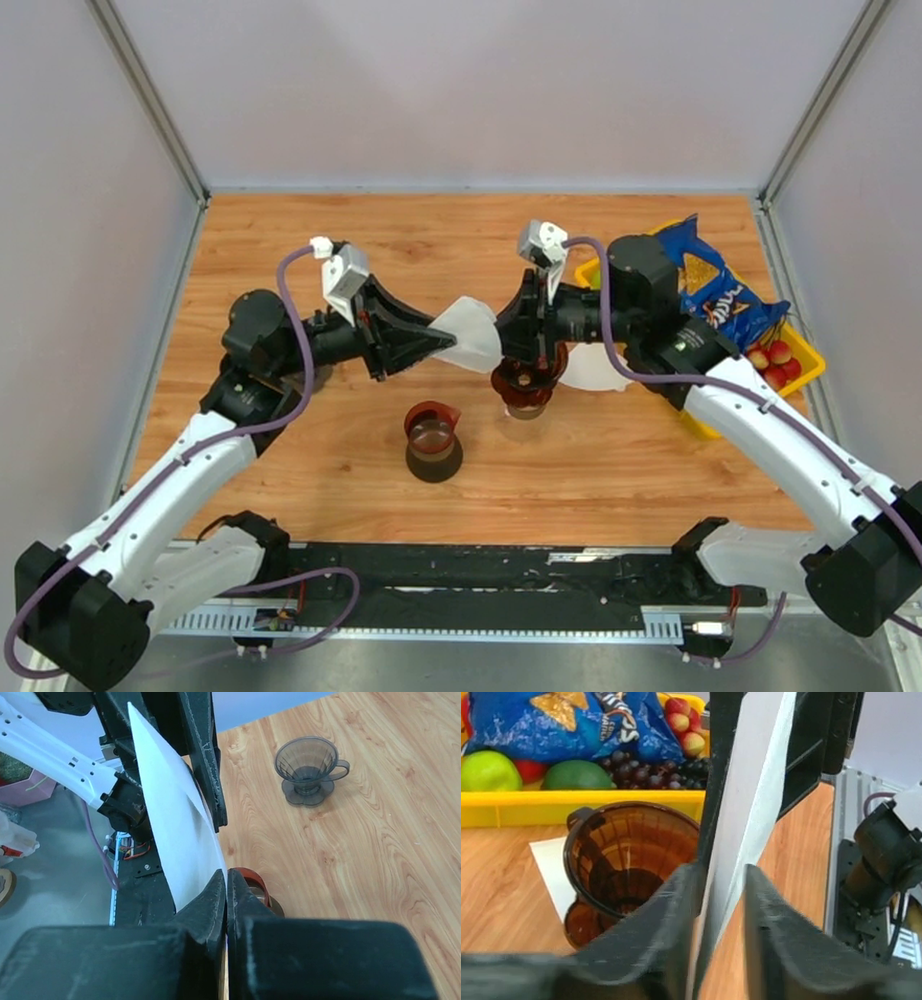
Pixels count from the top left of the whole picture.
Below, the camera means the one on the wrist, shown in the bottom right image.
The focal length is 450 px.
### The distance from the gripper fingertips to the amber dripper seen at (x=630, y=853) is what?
Distance is 21.2 cm.

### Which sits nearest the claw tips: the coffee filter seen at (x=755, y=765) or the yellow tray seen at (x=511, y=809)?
It's the coffee filter that's closer.

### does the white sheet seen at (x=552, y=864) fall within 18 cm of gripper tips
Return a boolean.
false

